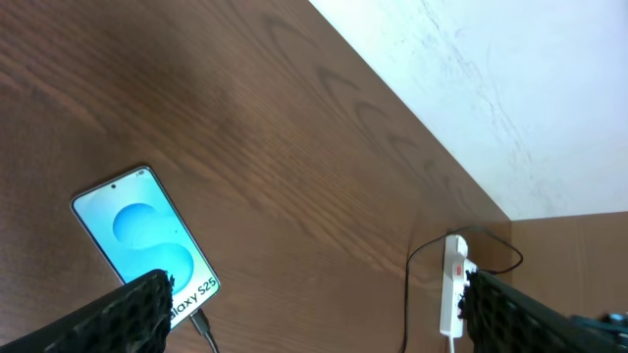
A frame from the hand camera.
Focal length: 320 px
- How much left-right adjustment before the fingers are lined up with the phone at (x=125, y=211)? Answer in mm.
= left 168
- How far does the phone at (x=125, y=211) lie from the point of view of this shot? Answer in mm.
= 278
